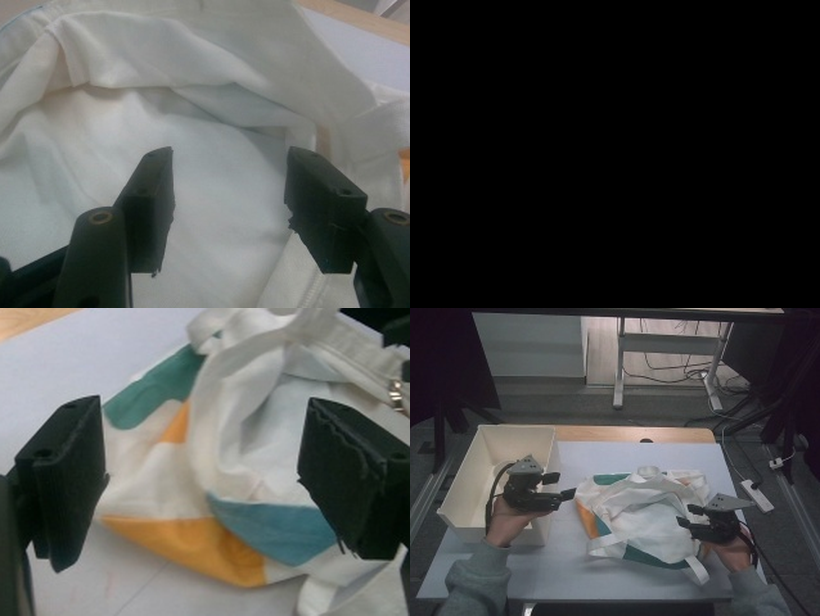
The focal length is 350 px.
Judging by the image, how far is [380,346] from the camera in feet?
1.268

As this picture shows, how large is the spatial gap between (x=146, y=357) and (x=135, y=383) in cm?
11.9

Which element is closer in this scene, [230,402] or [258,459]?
[230,402]

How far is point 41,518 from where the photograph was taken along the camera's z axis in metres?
0.080

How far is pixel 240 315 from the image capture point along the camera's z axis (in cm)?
25.4

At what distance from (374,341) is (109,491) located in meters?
0.325

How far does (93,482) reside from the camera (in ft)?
0.319

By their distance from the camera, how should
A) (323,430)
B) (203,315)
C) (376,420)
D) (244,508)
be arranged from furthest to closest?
(376,420)
(203,315)
(244,508)
(323,430)

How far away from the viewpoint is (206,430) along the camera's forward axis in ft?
0.868

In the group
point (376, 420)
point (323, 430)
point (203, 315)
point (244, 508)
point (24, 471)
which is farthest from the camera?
point (376, 420)

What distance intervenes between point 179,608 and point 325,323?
31.2 cm

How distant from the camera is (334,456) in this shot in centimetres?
9.8

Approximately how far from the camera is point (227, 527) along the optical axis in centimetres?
24.8

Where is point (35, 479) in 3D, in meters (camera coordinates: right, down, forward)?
(-0.038, 0.004, 0.076)

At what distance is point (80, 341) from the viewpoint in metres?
0.391

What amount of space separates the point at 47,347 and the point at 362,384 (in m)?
0.346

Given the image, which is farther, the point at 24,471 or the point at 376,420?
the point at 376,420

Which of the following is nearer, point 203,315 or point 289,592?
point 289,592

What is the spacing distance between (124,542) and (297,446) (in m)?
0.183

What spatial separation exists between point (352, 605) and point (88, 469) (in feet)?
0.693

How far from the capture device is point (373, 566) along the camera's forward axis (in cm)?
27.3

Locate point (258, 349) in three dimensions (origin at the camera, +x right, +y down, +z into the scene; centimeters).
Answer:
(4.6, -9.8, 30.8)

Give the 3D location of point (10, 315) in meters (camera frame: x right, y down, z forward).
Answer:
(-0.247, -0.186, 0.423)
